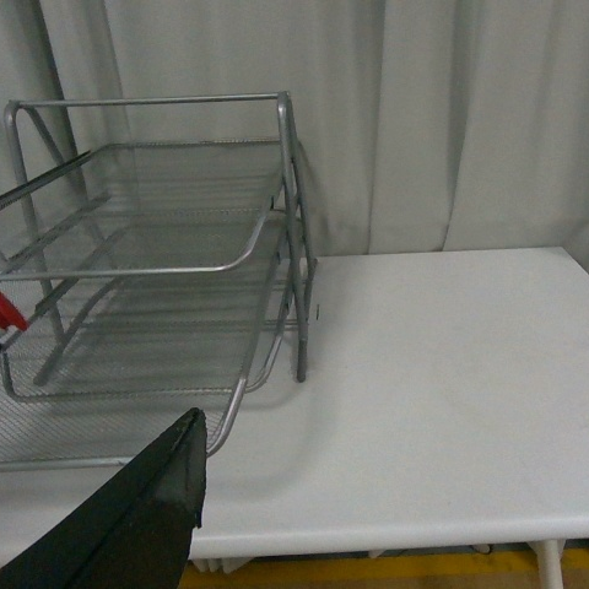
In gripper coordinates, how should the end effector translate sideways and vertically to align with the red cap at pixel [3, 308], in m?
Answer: left by 0.258 meters, down by 0.111 meters
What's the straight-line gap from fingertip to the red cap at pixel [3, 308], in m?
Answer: 0.359 meters
